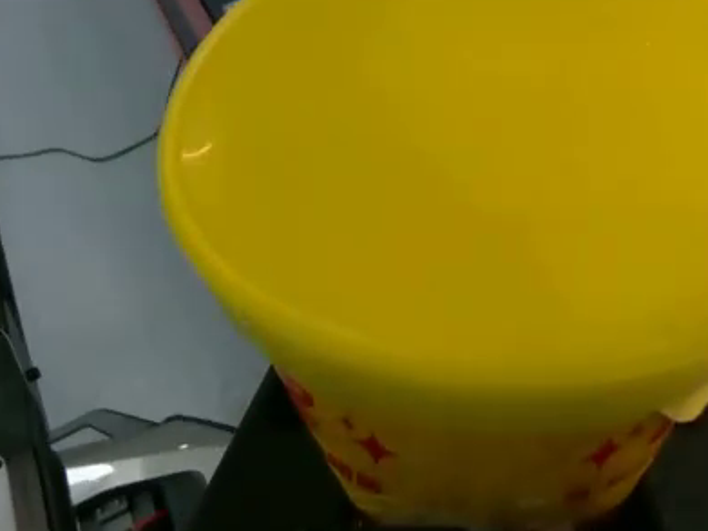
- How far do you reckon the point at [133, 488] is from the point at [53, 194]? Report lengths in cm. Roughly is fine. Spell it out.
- Eighty-one centimetres.
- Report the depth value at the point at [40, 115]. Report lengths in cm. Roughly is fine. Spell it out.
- One hundred forty-four centimetres.
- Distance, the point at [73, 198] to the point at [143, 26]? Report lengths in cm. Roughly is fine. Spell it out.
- Fifty-one centimetres.
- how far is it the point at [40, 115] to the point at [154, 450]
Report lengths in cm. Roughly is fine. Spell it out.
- Ninety-eight centimetres.
